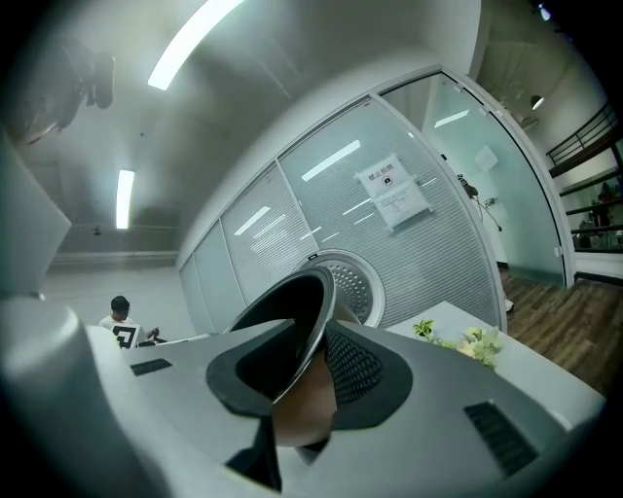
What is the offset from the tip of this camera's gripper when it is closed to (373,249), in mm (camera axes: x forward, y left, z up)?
(873, -447, 44)

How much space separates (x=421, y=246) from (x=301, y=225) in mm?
920

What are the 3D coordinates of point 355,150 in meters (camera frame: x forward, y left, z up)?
(1.009, -0.359, 0.774)

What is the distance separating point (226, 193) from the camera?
1.738m

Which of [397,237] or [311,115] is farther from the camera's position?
[311,115]

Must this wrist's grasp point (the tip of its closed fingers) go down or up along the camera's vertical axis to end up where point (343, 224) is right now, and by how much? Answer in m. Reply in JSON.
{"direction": "up", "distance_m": 0.232}

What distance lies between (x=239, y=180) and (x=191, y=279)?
6.991 feet

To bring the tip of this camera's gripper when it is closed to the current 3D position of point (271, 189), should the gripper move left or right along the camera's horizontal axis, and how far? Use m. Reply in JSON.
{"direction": "left", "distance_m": 0.385}

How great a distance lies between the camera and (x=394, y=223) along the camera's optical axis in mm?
904

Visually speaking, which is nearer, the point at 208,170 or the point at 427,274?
the point at 427,274

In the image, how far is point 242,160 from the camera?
1595 millimetres

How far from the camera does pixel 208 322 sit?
2.069m

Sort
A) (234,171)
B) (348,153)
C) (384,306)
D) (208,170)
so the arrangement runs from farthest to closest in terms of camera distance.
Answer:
(208,170)
(234,171)
(348,153)
(384,306)

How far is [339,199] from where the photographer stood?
1079 millimetres

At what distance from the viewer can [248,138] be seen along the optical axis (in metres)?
1.548

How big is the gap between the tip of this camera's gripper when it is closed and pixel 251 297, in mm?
1623

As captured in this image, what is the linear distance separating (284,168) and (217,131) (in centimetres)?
143.2

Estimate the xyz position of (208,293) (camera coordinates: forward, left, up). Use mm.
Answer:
(1997, 1593, -709)

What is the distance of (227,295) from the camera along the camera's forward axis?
1747 mm

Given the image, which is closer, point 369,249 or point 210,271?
point 369,249

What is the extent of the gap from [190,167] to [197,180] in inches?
9.85

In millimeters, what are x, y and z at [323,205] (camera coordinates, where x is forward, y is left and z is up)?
(1136, -107, 337)

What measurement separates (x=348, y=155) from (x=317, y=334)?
126.9cm

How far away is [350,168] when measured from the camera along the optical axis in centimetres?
103.2

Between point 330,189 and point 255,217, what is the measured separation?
32.95 inches

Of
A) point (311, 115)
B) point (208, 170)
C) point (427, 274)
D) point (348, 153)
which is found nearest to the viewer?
point (427, 274)

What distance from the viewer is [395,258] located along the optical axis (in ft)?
2.998
